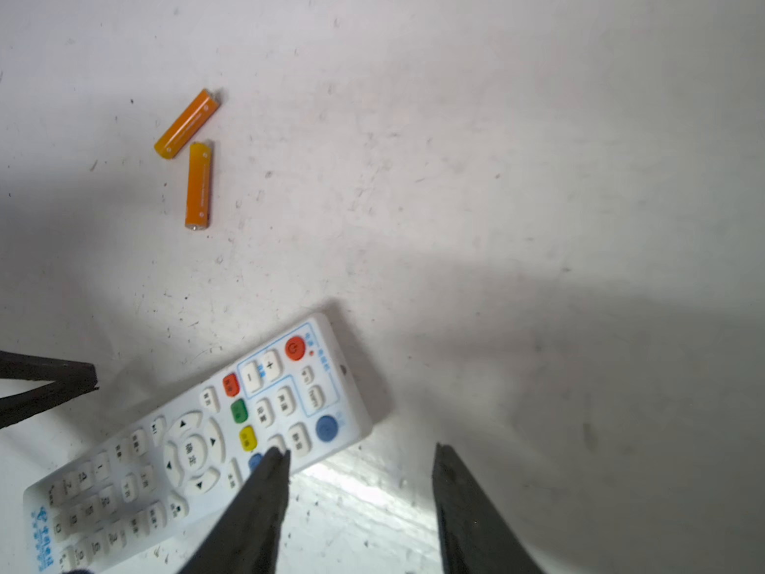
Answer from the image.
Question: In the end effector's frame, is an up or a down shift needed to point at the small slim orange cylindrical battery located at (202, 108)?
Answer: Up

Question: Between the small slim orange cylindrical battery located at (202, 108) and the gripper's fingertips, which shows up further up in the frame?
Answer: The small slim orange cylindrical battery located at (202, 108)

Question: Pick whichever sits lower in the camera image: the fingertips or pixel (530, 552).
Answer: Pixel (530, 552)

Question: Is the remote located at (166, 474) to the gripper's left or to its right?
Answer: Left

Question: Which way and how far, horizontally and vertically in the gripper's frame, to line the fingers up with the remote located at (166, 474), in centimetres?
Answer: Left 8.4 centimetres and down 5.2 centimetres

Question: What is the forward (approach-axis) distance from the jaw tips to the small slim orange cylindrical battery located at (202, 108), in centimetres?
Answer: Approx. 13.9 centimetres

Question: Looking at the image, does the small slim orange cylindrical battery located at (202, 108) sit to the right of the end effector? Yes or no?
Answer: No

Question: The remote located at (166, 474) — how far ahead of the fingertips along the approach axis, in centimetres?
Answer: Approx. 3.2 centimetres

